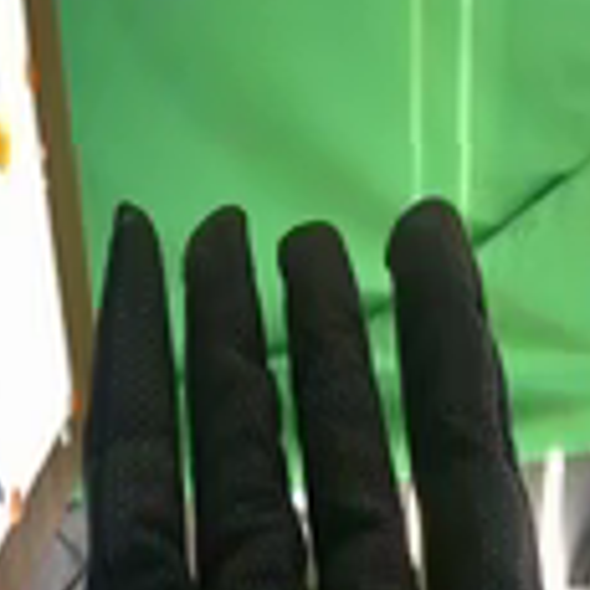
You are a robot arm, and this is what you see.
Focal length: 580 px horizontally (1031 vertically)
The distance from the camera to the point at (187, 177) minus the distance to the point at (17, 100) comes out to 1.00 metres.
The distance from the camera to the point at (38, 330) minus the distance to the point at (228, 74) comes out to -0.95 metres.
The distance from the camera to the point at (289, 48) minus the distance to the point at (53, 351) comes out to 0.91 metres.
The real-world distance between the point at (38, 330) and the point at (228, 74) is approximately 0.99 metres.
